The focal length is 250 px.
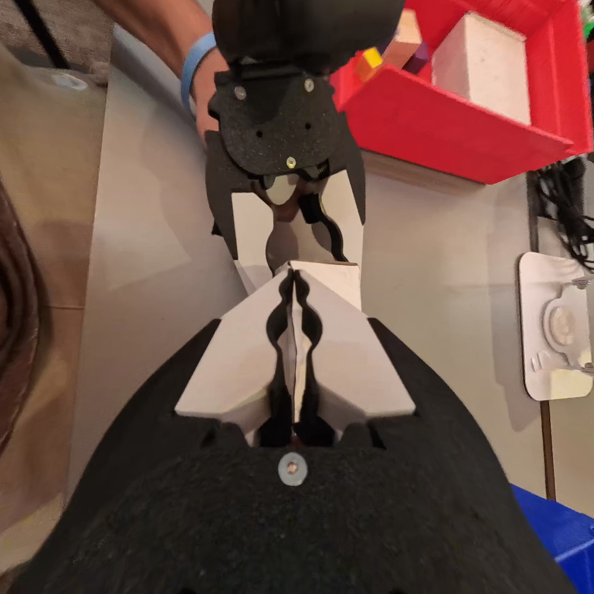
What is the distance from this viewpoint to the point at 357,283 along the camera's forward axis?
0.169 m

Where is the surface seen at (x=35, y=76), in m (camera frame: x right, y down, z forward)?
(-0.271, -0.228, 0.258)

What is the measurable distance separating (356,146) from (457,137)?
0.187 meters

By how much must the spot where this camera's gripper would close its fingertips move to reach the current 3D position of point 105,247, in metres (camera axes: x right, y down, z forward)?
(-0.164, -0.028, 0.063)

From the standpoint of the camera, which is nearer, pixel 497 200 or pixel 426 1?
pixel 426 1

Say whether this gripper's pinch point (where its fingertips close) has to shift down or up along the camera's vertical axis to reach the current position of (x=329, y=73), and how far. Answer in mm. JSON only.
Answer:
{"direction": "up", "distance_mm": 71}

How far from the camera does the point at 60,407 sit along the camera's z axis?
231mm

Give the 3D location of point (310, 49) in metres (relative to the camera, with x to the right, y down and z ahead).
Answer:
(0.004, -0.074, 0.074)

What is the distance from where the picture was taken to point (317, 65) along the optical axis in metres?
0.086

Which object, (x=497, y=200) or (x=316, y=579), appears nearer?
(x=316, y=579)

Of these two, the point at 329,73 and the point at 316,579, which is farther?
the point at 329,73

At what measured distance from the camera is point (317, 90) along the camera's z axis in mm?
145

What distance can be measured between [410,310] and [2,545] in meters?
0.459

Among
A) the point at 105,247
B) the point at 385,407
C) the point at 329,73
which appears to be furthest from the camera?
the point at 105,247

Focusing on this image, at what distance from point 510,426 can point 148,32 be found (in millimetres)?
582

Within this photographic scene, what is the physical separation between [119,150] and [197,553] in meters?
0.291

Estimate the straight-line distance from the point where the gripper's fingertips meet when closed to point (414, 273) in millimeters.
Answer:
227

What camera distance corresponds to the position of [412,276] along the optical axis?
1.048 ft

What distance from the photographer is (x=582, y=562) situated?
266 millimetres

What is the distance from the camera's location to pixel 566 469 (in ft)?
1.259

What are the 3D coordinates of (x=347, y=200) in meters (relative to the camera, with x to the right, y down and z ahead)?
(0.035, -0.067, 0.174)

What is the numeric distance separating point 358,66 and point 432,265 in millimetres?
262

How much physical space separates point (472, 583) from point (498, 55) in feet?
1.682

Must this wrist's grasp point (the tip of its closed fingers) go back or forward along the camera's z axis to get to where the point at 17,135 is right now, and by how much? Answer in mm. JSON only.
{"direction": "forward", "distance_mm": 85}

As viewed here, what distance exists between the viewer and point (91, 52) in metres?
0.790

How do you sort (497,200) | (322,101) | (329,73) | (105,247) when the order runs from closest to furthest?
(329,73)
(322,101)
(105,247)
(497,200)

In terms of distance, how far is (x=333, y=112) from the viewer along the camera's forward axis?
15.0 centimetres
